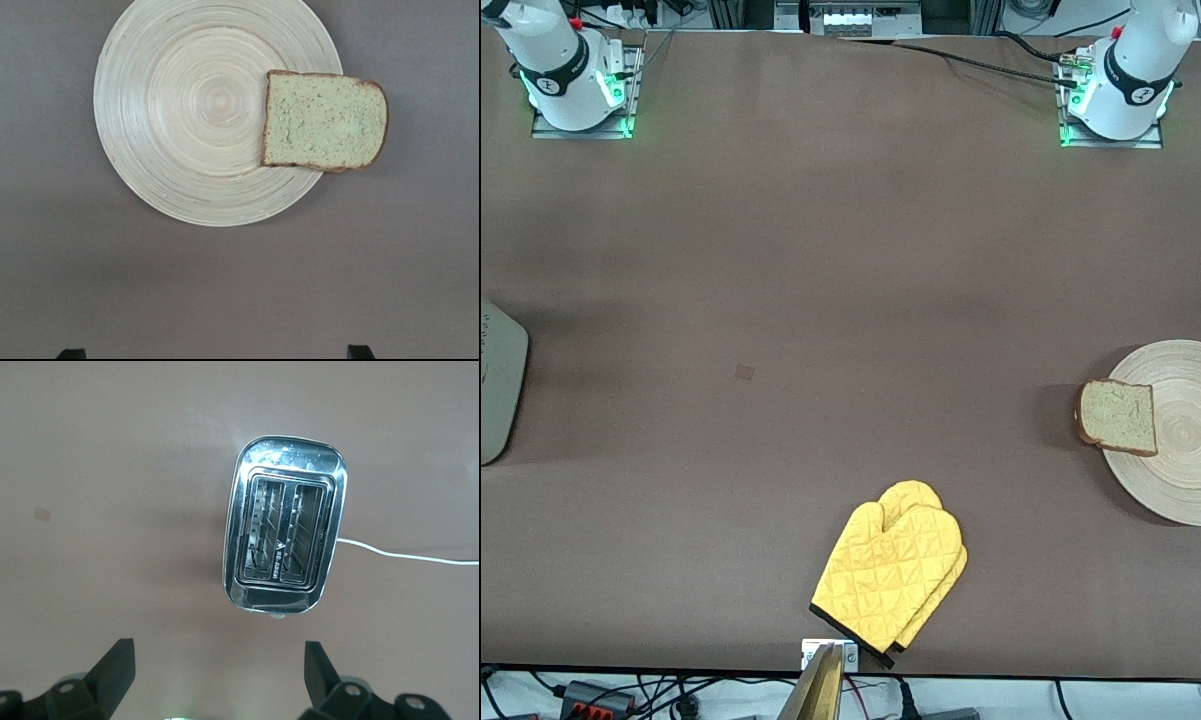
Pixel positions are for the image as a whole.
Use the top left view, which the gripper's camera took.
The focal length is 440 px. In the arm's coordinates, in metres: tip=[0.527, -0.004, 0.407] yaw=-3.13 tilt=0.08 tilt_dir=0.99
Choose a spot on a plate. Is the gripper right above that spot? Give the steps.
Plate: pixel (187, 140)
Where the gripper would land: (252, 190)
Offset right in the picture ≈ -0.082 m
Offset up in the picture ≈ 0.065 m
Picture right, in the arm's axes = (cos(yaw), sin(yaw)) = (cos(-3.13), sin(-3.13)) = (-1.000, -0.012)
Picture up, in the arm's axes = (-sin(yaw), cos(yaw)) = (0.012, -1.000)
Move = offset right · picture right + offset up · picture up = -0.082 · (-1.000, -0.012) + 0.065 · (0.012, -1.000) = (0.083, -0.064) m
New position = tip + move = (0.527, -0.004) + (0.083, -0.064) = (0.610, -0.068) m
Distance to move = √(0.083² + (-0.064)²) = 0.105 m
Lined up (within 0.02 m)? 0.105 ≥ 0.02, so no
